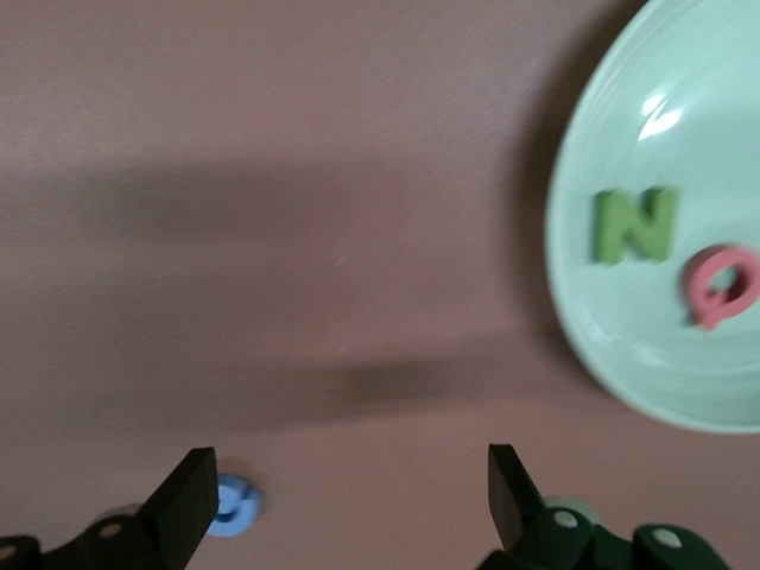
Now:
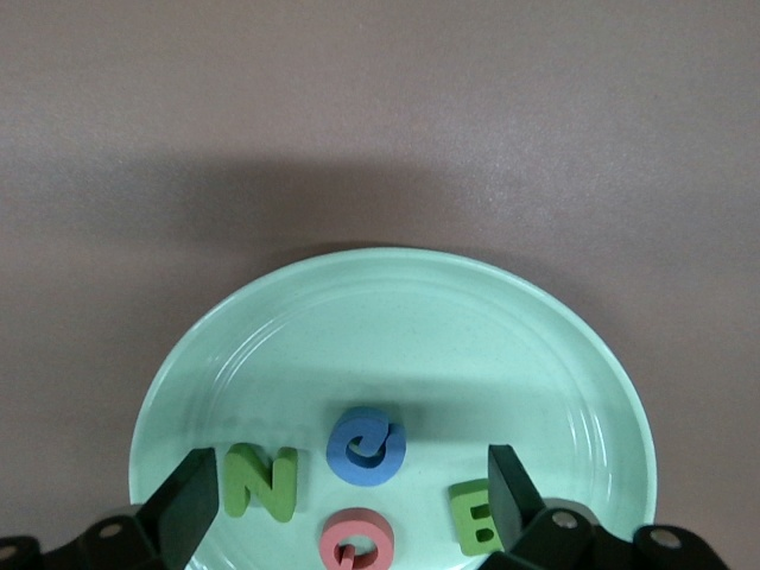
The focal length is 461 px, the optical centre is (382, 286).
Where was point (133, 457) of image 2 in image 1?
[556, 186]
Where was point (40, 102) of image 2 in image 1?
out of view
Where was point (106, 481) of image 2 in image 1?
[457, 263]
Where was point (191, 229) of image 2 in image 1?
out of view
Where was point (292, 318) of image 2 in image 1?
[678, 33]
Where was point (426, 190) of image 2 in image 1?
out of view
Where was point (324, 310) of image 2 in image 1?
[711, 18]
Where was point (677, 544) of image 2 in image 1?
on the gripper
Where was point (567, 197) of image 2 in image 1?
out of view
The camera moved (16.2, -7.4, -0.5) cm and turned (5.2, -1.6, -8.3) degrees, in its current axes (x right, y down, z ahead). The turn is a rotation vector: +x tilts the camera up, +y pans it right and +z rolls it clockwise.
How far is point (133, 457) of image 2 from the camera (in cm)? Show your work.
Same point in image 1: (556, 186)
Lens distortion: small
With the camera's turn undone = (556, 186) rotated by (-5.2, 1.6, 8.3) degrees = (578, 255)
Parallax in x = 578 - 133 = 445 px
Pixels from centre = 578 - 382 = 196 px
Depth = (focal length * move right - pixels from centre * move ahead) / parallax = (461 * 16.2 - 196 * (-0.5)) / 445 = (7468.2 - (-98)) / 445 = 7566.2 / 445 = 17.0 cm
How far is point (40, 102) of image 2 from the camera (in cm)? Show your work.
Same point in image 1: out of view, so can't triangulate
Depth ≈ 17.2 cm
